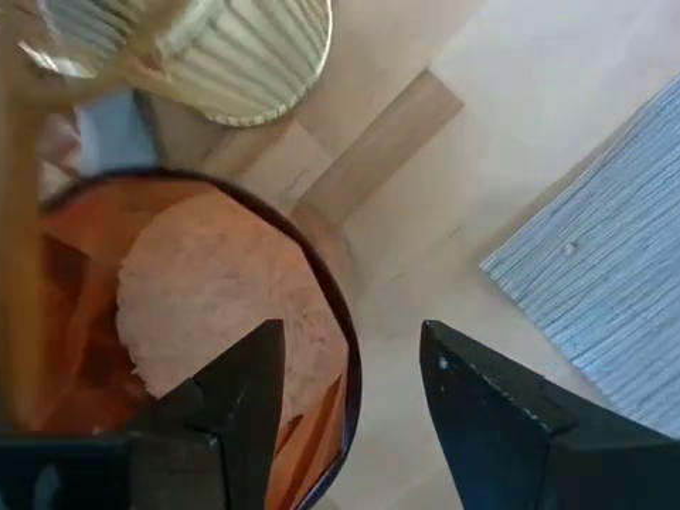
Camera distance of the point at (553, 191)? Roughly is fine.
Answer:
around 7 inches
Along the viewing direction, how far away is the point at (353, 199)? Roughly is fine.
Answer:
around 8 inches
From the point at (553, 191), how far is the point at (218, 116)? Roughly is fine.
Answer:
around 6 inches
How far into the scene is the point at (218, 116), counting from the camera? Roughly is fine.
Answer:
around 8 inches
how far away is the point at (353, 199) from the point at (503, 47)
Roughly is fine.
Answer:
around 3 inches
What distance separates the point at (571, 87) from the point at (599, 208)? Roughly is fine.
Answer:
around 2 inches
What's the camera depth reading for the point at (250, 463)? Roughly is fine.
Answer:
around 3 inches
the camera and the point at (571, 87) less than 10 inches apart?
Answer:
yes
